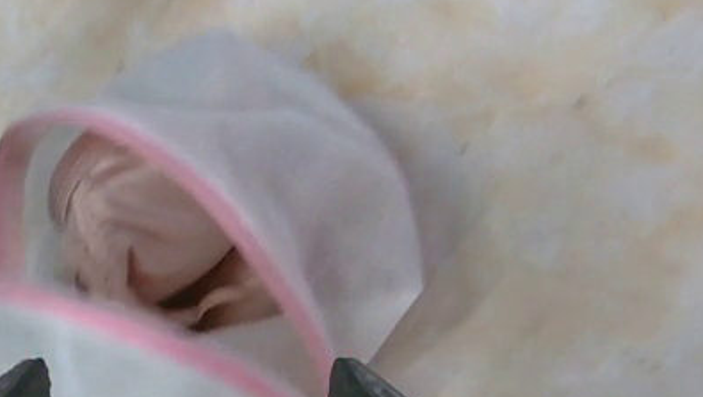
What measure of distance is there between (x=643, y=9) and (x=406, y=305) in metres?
0.15

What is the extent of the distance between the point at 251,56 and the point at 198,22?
0.12 m

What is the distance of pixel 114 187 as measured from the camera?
9.99 inches

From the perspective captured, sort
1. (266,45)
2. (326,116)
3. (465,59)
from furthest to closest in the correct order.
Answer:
(266,45)
(465,59)
(326,116)

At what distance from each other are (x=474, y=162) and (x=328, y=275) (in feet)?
0.30

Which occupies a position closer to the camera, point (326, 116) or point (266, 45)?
point (326, 116)

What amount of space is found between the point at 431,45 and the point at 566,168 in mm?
79

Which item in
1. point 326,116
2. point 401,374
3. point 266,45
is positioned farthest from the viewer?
point 266,45

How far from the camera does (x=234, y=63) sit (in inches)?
10.98

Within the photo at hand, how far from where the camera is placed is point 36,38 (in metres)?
0.43

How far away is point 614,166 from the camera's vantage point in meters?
0.31

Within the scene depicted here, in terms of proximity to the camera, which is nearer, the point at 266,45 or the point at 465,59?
the point at 465,59

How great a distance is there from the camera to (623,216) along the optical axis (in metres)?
0.31

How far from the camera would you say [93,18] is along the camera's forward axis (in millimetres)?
417

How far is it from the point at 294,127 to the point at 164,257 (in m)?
0.06

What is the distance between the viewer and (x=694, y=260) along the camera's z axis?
11.62 inches

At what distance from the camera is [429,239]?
32.6cm

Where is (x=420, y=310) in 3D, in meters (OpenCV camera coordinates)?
(0.027, 0.046, 0.318)

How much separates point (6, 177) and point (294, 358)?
12.7 centimetres

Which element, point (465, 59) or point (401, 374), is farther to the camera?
point (465, 59)

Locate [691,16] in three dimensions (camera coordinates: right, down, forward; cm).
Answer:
(12.4, -6.6, 32.1)

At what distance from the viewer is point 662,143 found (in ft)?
1.02

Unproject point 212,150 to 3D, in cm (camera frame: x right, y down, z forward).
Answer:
(-4.4, -1.5, 24.1)
